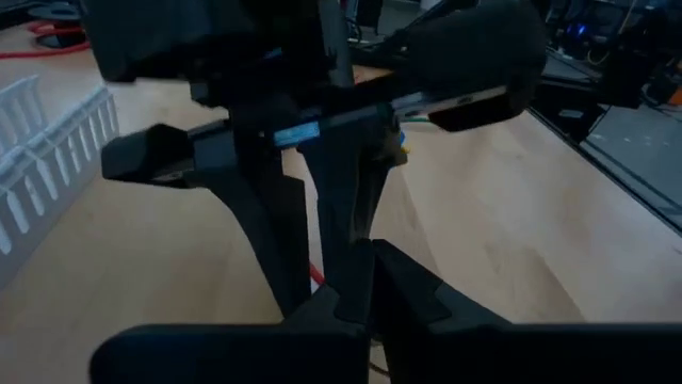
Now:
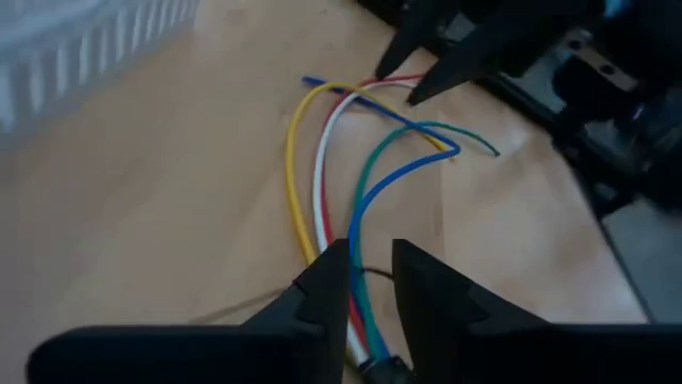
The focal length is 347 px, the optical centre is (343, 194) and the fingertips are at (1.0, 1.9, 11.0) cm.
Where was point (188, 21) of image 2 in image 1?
[113, 135]
